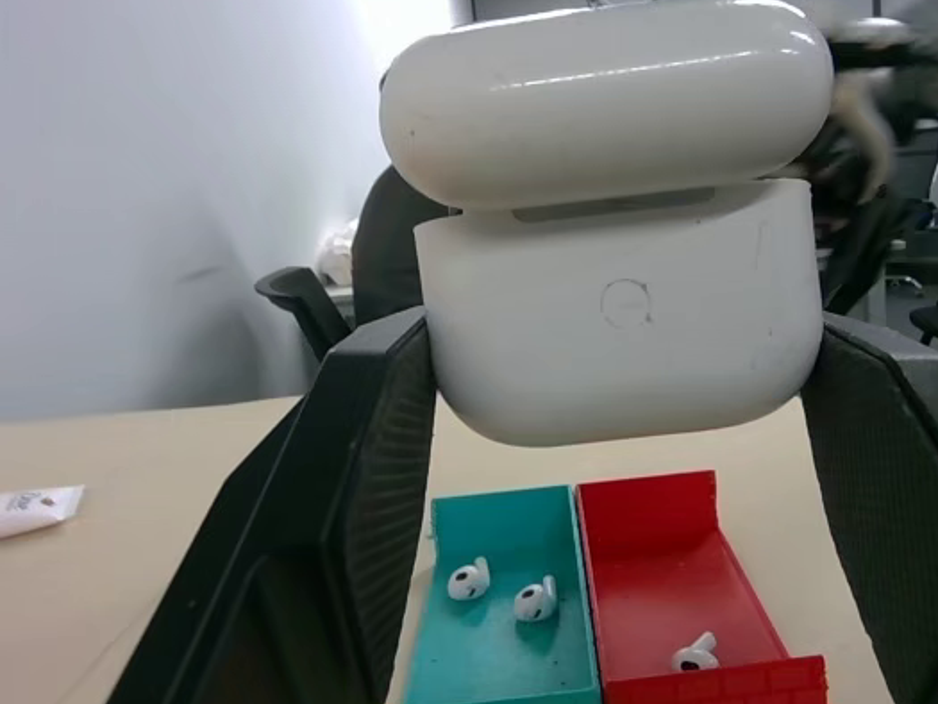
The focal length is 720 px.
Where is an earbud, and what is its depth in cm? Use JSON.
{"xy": [470, 579], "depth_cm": 36.7}
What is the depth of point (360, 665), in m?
0.07
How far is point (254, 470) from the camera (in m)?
0.07
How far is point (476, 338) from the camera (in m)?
0.09
